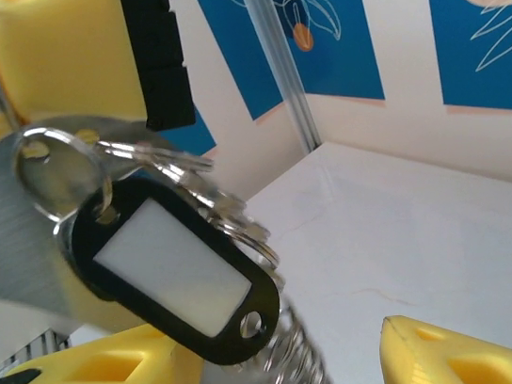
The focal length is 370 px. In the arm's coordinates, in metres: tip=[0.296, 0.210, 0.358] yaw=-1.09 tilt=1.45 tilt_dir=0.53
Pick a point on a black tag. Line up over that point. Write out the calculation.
Black tag: at (176, 274)
Where the gripper would land: (292, 332)
Gap right in the image ≈ -0.010 m
Gap up in the image ≈ -0.011 m (measured in the arm's xy plane; from this camera angle, the point appears above the landing spot)
Image right, in the arm's axes = (cos(yaw), sin(yaw)) = (cos(-1.09), sin(-1.09)) = (0.462, -0.887)
Image up, in the arm's axes = (-sin(yaw), cos(yaw)) = (0.887, 0.462)
Move = gap right × image right + gap up × image up = -0.010 × (0.462, -0.887) + (-0.011) × (0.887, 0.462) = (-0.014, 0.004) m
Goal = tip + move = (0.296, 0.210) + (-0.014, 0.004) = (0.282, 0.214) m
Length of the move = √((-0.014)² + 0.004²) = 0.015 m
Lined up already (within 0.02 m)? 0.015 < 0.02, so yes
